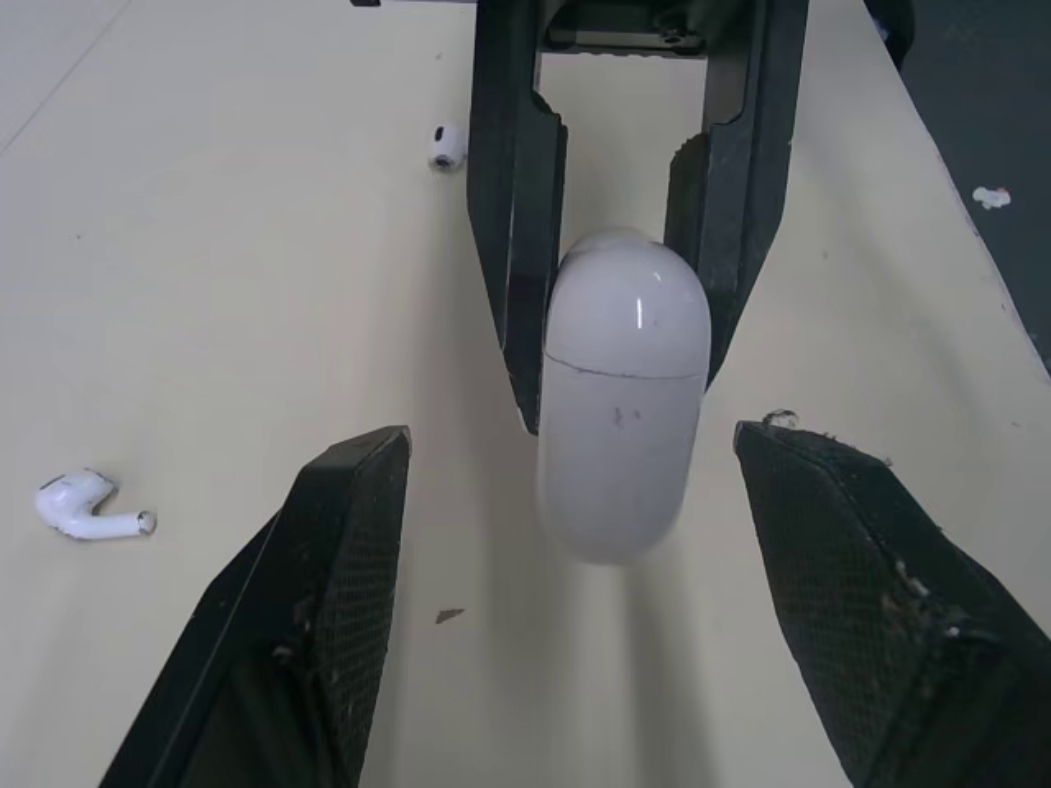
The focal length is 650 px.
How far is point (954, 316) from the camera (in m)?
0.205
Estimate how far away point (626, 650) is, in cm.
15.2
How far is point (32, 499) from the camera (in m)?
0.183
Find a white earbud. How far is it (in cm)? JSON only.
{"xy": [68, 501], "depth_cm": 17.5}
